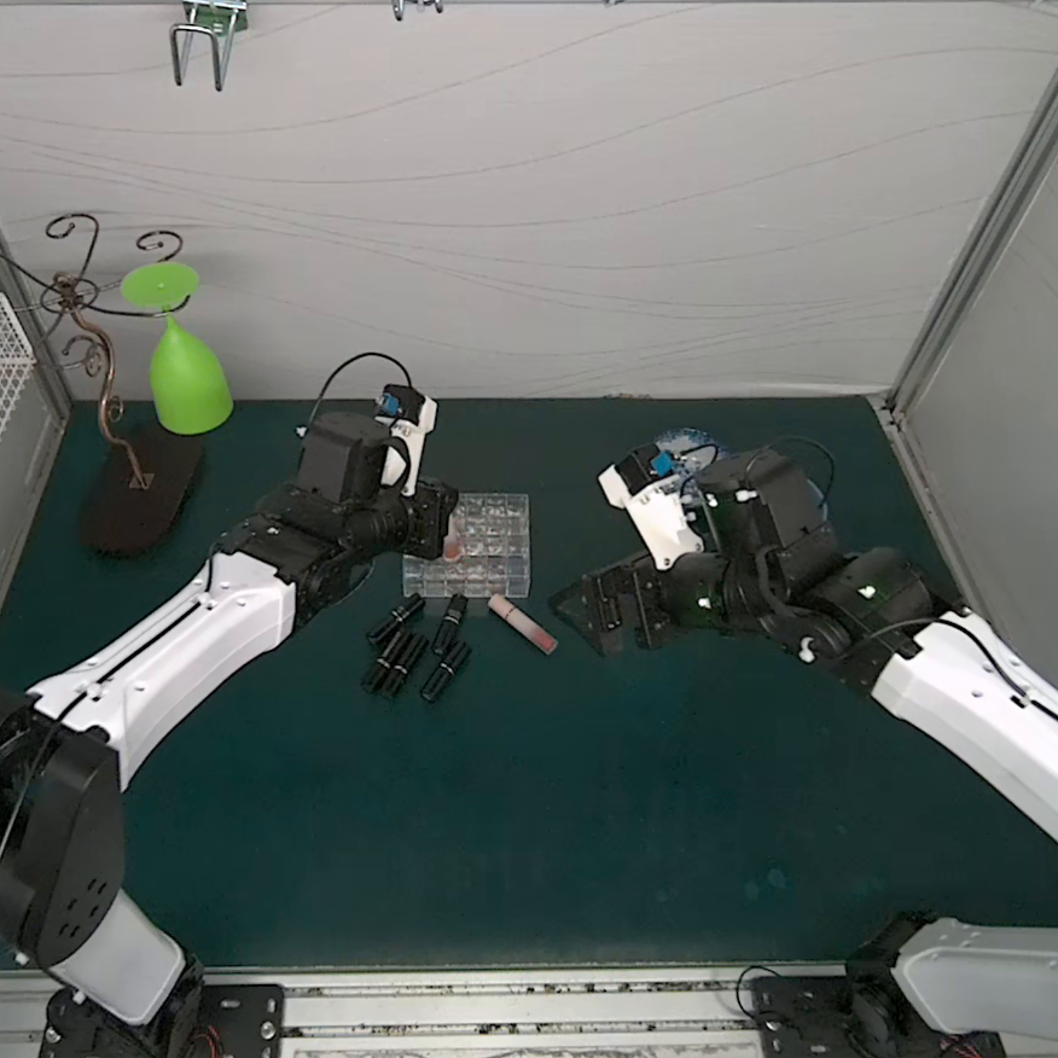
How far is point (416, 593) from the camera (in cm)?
102.2
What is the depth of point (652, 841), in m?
0.856
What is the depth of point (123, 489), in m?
1.115
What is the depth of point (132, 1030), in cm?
62.6
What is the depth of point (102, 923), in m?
0.483
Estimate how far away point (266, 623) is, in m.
0.585
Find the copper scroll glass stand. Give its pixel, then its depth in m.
(138, 500), 1.114 m
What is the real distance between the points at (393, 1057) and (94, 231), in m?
0.846
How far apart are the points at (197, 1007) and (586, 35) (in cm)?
94.5
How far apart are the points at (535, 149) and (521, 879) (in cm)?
76.3
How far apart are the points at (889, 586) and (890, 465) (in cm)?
73.4
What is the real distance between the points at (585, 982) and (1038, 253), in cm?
93.1
